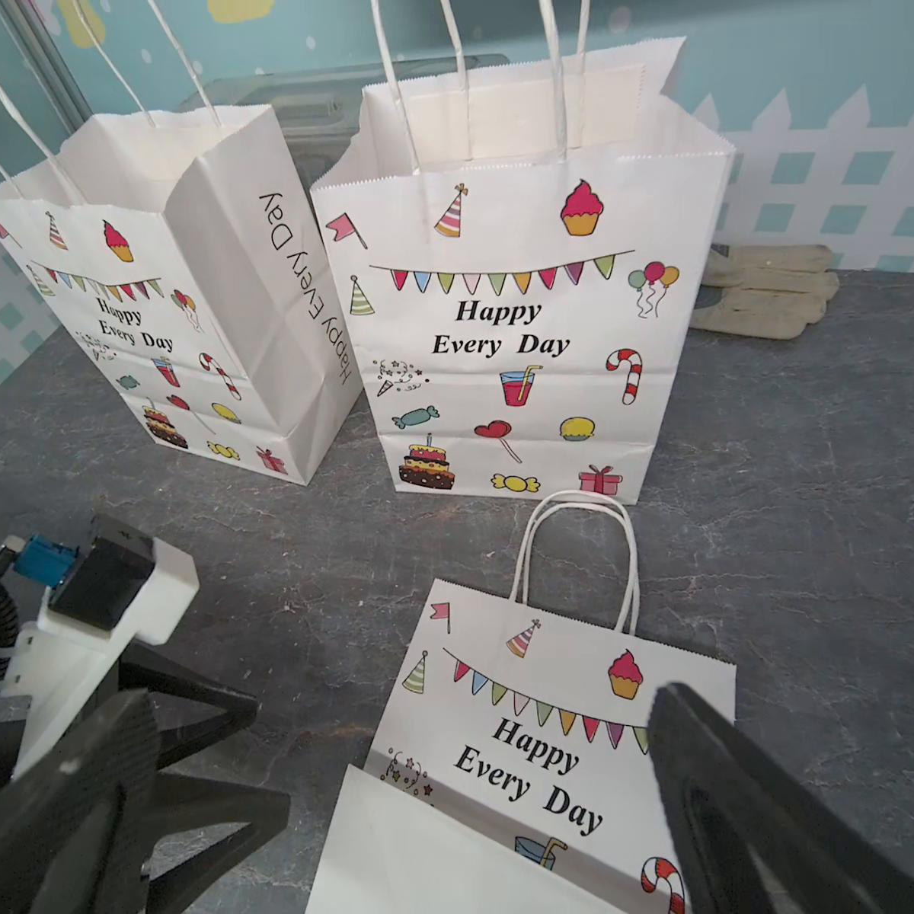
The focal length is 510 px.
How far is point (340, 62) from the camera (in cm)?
61.7
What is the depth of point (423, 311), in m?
0.327
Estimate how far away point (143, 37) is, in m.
0.688
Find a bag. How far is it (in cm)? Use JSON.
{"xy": [158, 230], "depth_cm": 32.1}
